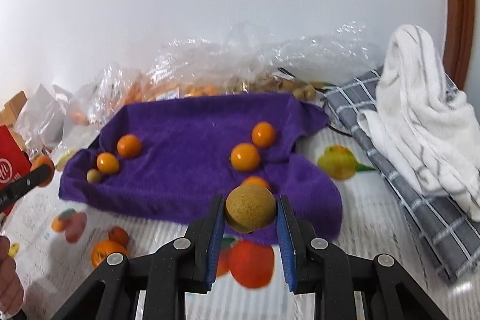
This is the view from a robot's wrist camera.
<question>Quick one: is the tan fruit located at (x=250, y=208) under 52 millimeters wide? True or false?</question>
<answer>true</answer>
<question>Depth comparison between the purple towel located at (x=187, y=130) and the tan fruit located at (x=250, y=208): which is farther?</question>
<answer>the purple towel</answer>
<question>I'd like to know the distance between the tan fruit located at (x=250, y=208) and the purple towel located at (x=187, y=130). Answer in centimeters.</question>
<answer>27.0 centimeters</answer>
